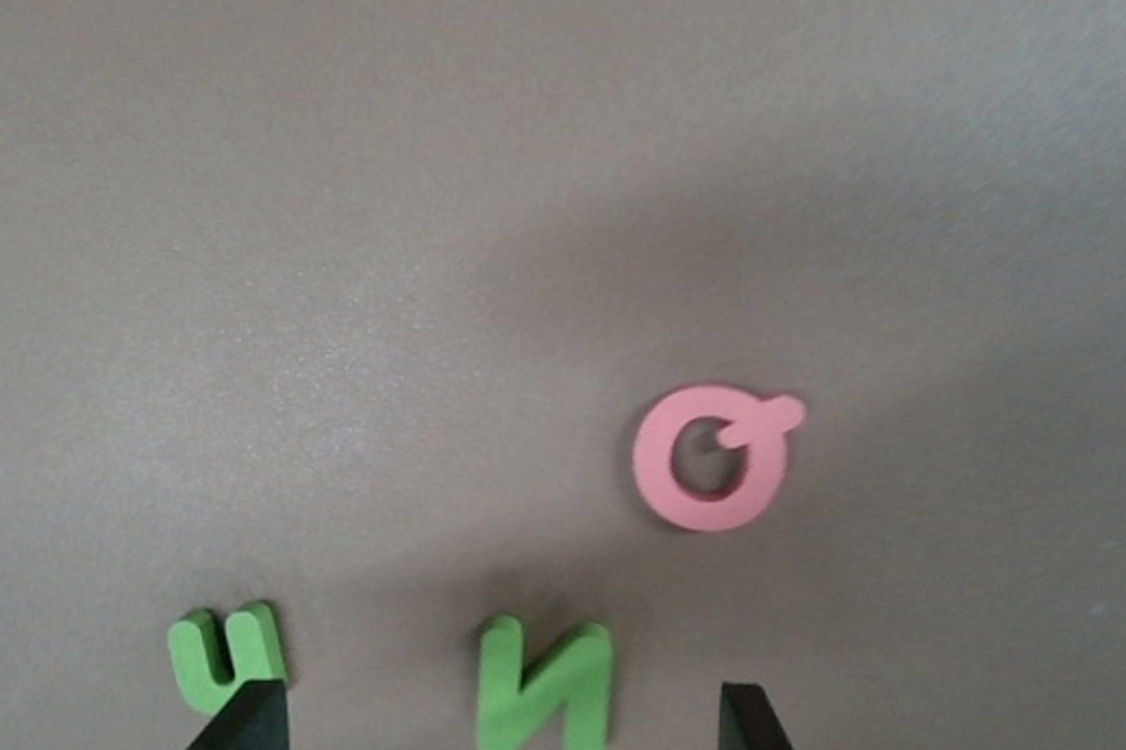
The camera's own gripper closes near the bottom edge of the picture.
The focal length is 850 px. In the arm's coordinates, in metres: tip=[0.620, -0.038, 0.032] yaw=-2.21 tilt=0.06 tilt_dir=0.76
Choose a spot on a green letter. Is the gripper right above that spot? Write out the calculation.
Green letter: pixel (570, 677)
Where the gripper would land: (517, 680)
Error right in the picture ≈ 0.013 m
Error up in the picture ≈ 0.001 m
Picture right, in the arm's axes = (cos(yaw), sin(yaw)) = (cos(-2.21), sin(-2.21)) = (-0.597, -0.803)
Picture up, in the arm's axes = (-sin(yaw), cos(yaw)) = (0.803, -0.597)
Move = error right × picture right + error up × picture up = 0.013 × (-0.597, -0.803) + 0.001 × (0.803, -0.597) = (-0.007, -0.011) m
Goal = tip + move = (0.620, -0.038) + (-0.007, -0.011) = (0.613, -0.049) m
Length of the move = √((-0.007)² + (-0.011)²) = 0.013 m
Lined up (within 0.02 m)? 0.013 < 0.02, so yes
